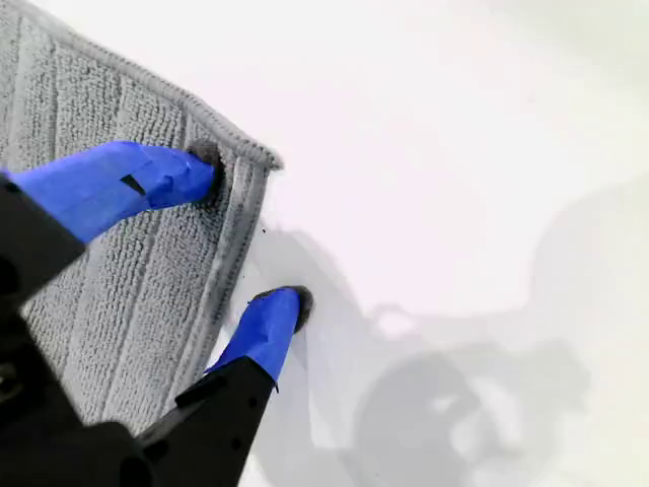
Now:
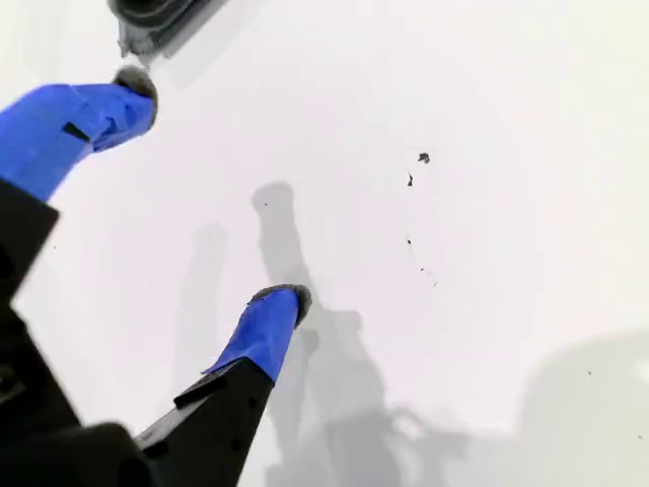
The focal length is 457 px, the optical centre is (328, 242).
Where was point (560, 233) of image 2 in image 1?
out of view
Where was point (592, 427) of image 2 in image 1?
out of view
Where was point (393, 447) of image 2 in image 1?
out of view
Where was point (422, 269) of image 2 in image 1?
out of view
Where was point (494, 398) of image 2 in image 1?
out of view
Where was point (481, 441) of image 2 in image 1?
out of view
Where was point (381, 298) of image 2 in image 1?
out of view
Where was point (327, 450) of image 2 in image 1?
out of view
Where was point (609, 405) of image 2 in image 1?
out of view
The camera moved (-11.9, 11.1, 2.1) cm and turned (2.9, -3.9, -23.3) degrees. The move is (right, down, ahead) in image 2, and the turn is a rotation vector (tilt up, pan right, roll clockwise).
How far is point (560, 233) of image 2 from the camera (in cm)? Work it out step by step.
Match in image 1: out of view, so can't triangulate
Estimated depth ≈ 14.2 cm
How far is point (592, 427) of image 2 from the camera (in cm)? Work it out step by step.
Match in image 1: out of view, so can't triangulate
Estimated depth ≈ 13.4 cm
